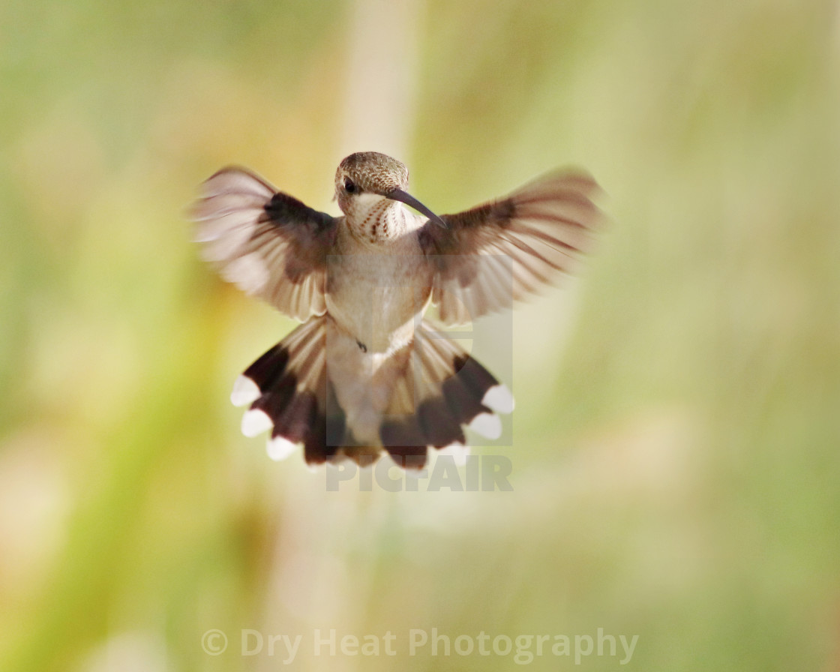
Input: Does the hovering hummingbird located at <384, 303> measure wider than 5.4 cm across? True or false?
Output: True
Input: Please report the distance between the lens and the hovering hummingbird located at <384, 303>. Reply in plain English.
Output: It's 22.7 cm away.
